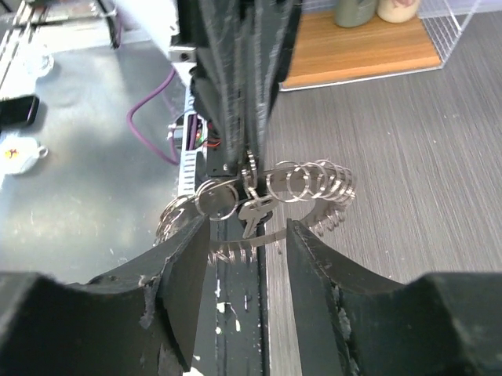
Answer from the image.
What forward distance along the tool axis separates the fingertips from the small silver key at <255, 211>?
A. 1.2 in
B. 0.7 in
B
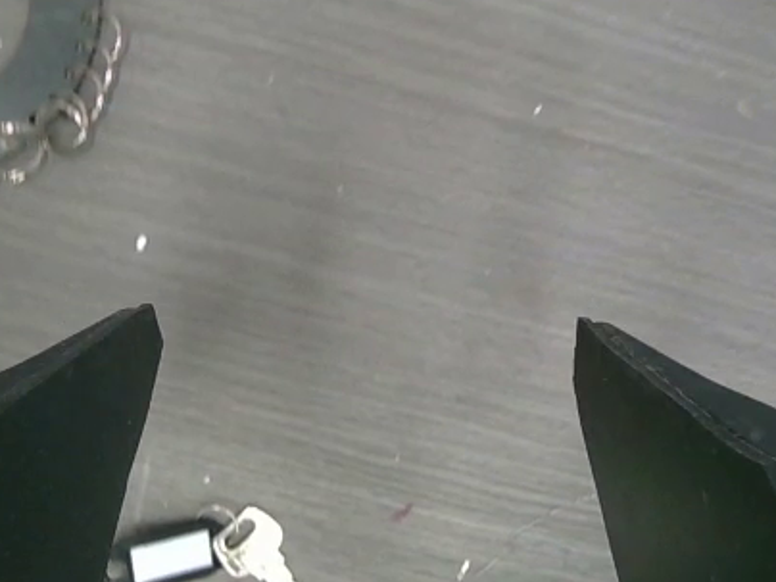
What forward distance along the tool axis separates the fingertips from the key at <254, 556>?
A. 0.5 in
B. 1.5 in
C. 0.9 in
A
